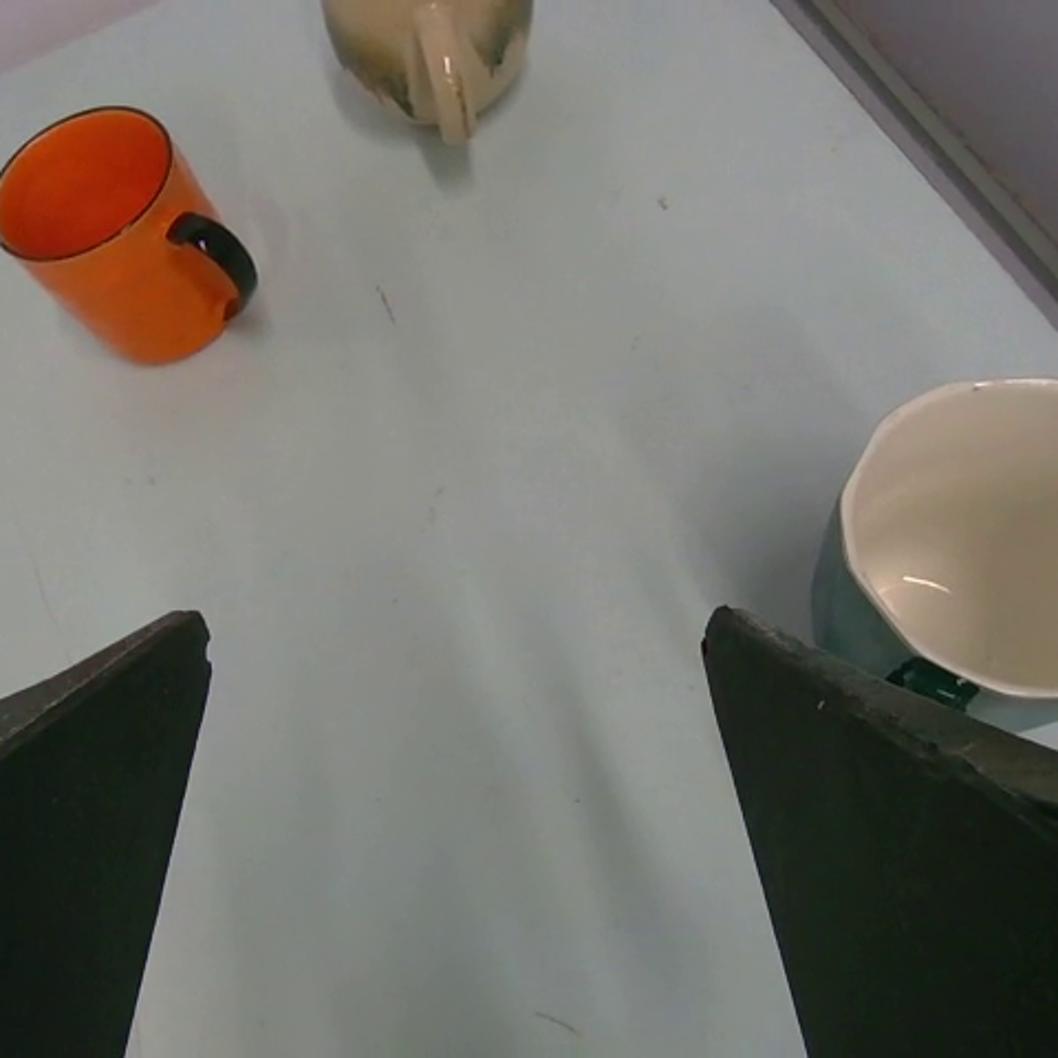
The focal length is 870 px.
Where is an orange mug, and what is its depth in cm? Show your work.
Location: (95, 208)
Endpoints: (61, 300), (190, 171)
Apparent span = √((190 − 61)² + (300 − 171)²) = 182 px
Physical span ≈ 8.1 cm
Depth = focal length × physical span / apparent span = 870 × 8.1 / 182 = 38.7 cm
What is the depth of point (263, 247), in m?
0.439
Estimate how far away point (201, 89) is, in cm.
49.9
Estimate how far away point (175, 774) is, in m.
0.134
